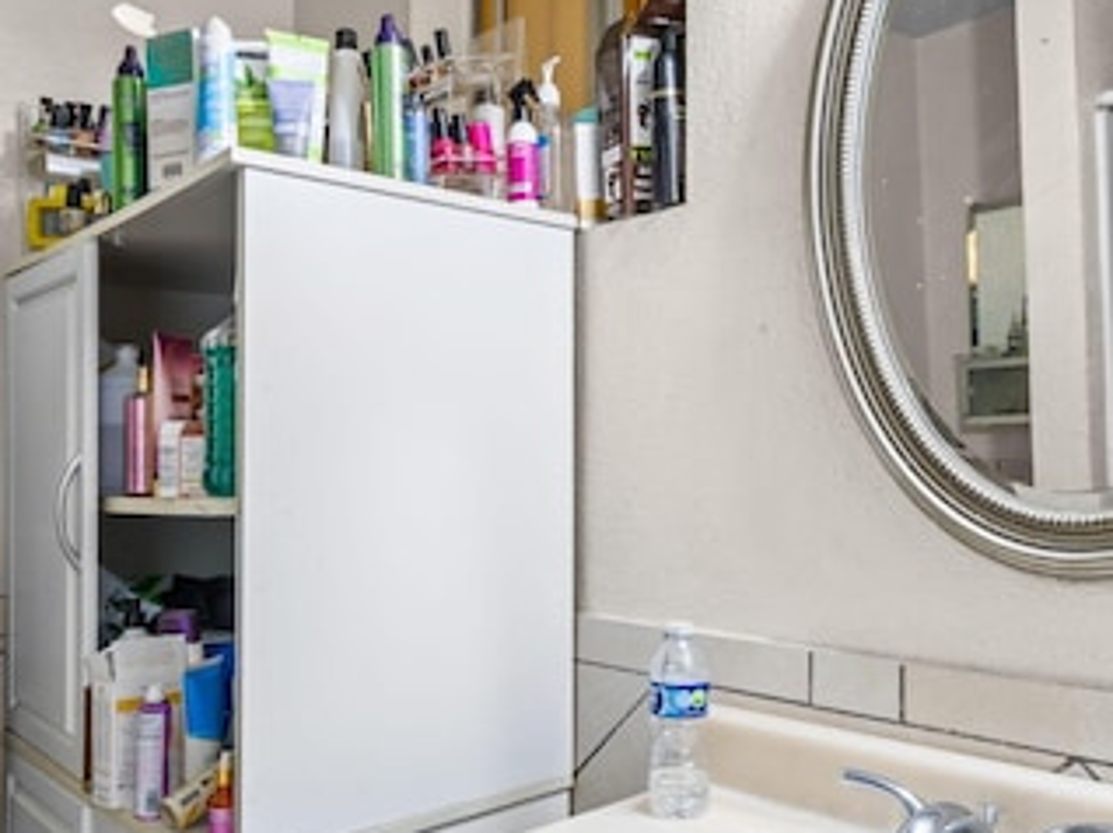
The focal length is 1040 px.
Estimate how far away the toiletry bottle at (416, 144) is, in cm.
119.5
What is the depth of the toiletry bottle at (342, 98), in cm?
115.7
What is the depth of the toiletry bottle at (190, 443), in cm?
118.4
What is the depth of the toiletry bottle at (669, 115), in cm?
119.7
